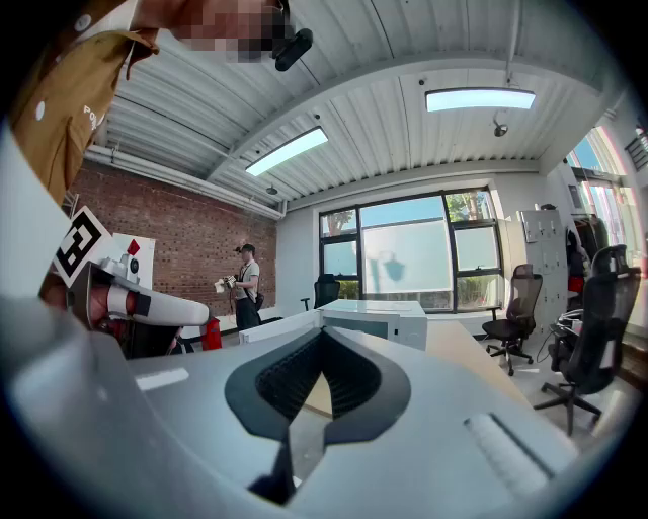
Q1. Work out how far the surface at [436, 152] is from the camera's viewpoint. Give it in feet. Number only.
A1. 5.9

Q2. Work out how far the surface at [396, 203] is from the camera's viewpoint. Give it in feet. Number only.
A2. 9.3

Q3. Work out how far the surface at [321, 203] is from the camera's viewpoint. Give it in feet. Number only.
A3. 11.0

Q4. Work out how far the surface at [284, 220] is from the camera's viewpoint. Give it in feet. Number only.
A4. 12.3

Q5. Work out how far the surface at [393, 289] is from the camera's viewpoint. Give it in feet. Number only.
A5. 9.1

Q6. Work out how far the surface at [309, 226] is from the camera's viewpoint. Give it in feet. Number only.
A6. 11.2

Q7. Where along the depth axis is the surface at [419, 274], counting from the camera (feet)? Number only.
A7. 8.3

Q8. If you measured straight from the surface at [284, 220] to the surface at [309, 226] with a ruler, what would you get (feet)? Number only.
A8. 2.7

